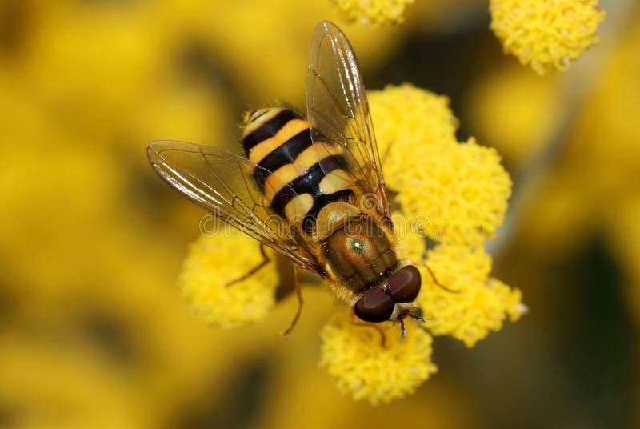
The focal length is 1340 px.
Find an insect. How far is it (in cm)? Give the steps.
Location: (309, 186)
Opposite edges: (258, 110), (402, 333)
Apparent size = sqrt((402 - 258)^2 + (333 - 110)^2) = 265 px
True size ≈ 1.1 cm
Depth = focal length * true size / apparent size = 1340 * 1.1 / 265 = 5.6 cm
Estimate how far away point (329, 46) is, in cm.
5.7
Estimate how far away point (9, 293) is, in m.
0.069
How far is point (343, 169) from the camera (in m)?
0.056
